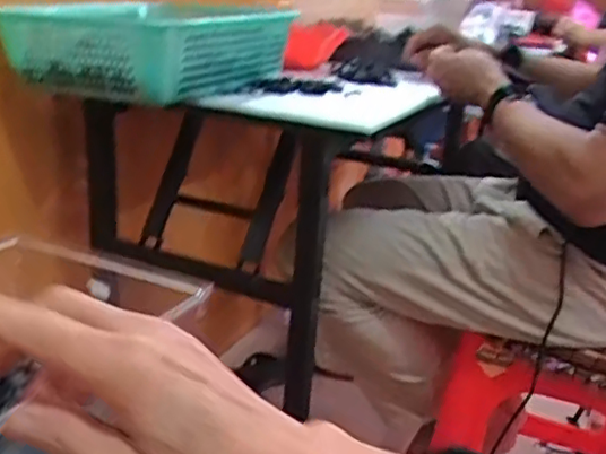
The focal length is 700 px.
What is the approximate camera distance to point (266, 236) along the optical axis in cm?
103.5

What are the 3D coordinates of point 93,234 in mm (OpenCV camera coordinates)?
(-329, 12, 1094)

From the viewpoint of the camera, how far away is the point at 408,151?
177.9cm

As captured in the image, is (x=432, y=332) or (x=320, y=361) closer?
(x=432, y=332)

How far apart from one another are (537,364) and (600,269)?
0.17m

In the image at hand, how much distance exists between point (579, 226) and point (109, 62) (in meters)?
0.59

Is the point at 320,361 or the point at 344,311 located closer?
the point at 344,311

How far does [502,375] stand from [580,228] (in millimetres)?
255

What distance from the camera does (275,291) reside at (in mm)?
963

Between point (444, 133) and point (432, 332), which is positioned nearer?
point (432, 332)

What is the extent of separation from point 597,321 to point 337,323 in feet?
1.18

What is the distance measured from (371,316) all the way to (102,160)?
1.508ft

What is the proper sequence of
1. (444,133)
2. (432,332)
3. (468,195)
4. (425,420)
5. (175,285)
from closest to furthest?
(175,285) < (432,332) < (425,420) < (468,195) < (444,133)

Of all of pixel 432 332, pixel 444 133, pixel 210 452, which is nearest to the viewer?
pixel 210 452

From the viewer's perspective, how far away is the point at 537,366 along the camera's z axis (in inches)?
37.16

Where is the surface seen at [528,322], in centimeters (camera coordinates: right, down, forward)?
(29.8, 12.6, 91.8)

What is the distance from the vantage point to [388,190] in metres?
1.23

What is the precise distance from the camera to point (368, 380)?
1.11 m

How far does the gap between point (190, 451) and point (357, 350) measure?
849mm

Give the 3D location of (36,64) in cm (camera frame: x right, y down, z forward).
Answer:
(-32.8, -20.0, 85.9)

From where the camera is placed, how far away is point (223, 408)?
25.1 cm

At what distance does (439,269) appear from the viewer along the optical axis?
0.95m

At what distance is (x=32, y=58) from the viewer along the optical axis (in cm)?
85.4
